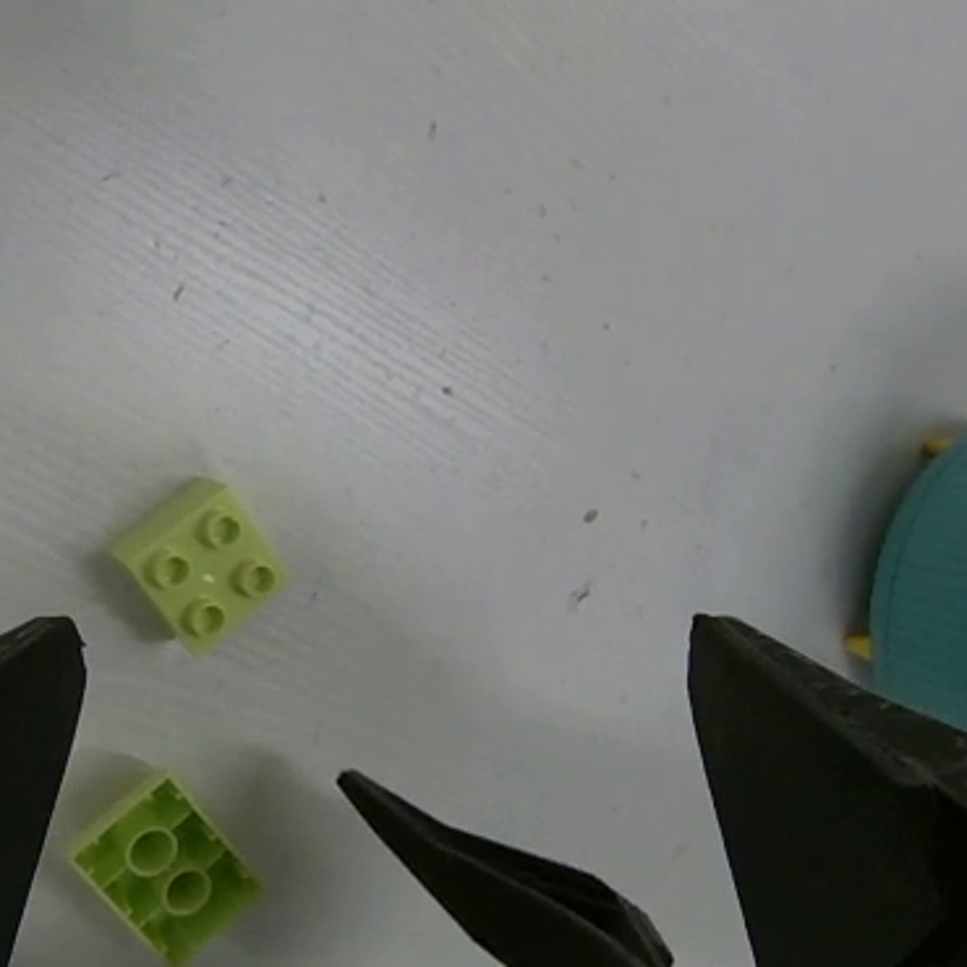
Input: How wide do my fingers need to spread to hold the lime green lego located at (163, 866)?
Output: 3.1 centimeters.
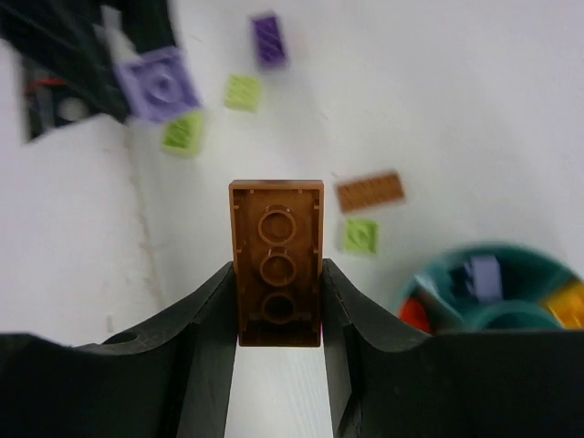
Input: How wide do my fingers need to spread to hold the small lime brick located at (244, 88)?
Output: 3.5 centimeters.
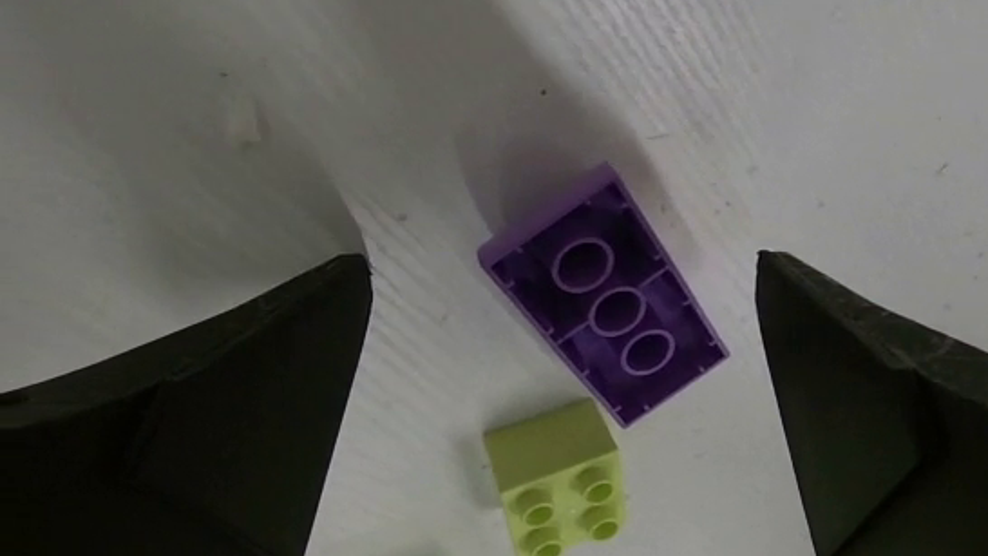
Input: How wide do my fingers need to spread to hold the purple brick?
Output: 3.1 centimeters.
